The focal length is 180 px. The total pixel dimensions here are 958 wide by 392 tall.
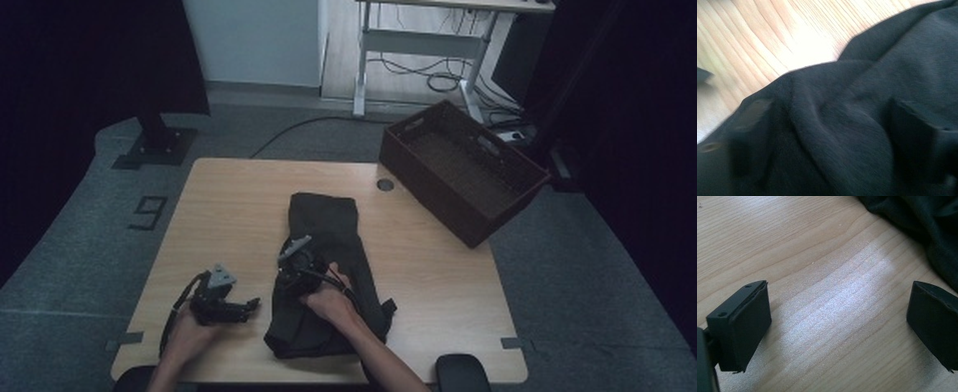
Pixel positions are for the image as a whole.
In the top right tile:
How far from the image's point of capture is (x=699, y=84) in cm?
12.1

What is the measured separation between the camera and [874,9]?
151 mm

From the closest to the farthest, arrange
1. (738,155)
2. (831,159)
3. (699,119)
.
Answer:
(738,155), (831,159), (699,119)

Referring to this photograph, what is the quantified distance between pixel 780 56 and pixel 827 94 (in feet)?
0.172

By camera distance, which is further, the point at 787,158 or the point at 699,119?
the point at 699,119

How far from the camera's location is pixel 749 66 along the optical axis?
12.8 centimetres

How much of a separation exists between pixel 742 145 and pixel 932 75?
0.110 m

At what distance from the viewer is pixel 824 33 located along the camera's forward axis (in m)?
0.140

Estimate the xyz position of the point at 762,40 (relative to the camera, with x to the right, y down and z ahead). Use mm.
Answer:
(-50, -45, 135)

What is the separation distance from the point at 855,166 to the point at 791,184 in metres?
0.033

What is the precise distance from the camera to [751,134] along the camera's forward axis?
0.217ft

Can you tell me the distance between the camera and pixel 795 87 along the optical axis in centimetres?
10.1

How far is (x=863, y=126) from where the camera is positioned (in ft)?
0.316

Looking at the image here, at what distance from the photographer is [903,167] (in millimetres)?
91

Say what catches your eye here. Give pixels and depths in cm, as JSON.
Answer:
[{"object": "black cloth", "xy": [909, 61], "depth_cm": 11.3}]

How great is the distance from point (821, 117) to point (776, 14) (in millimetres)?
99

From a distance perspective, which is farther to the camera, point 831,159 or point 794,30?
point 794,30

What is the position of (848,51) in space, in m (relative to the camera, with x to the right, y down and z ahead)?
(0.014, -0.031, 0.121)
